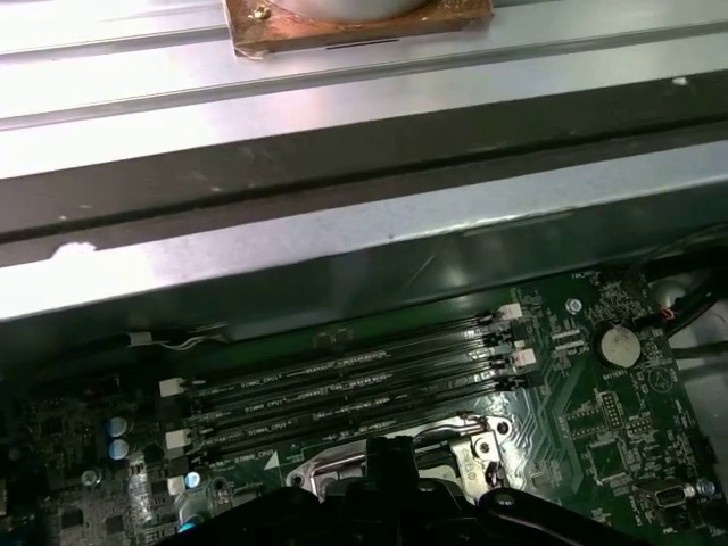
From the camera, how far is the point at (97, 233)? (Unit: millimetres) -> It's 59 mm away.
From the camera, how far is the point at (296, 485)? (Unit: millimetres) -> It's 193 mm away.
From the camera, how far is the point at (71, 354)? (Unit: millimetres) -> It's 146 mm away.
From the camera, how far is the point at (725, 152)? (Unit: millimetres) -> It's 73 mm away.
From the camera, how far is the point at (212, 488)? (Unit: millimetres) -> It's 190 mm away.
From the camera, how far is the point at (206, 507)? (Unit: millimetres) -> It's 188 mm away.
